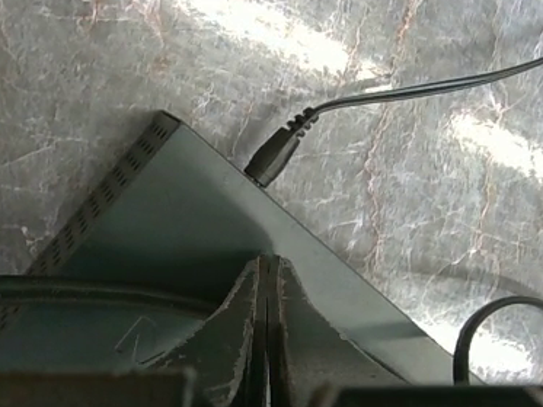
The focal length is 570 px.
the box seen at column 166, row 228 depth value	141 mm
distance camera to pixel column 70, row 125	150 mm
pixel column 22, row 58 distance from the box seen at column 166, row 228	56 mm
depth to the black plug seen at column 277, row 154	156 mm
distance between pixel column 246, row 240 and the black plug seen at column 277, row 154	25 mm
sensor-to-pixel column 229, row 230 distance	147 mm
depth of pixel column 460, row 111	195 mm
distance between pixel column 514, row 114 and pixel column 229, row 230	120 mm
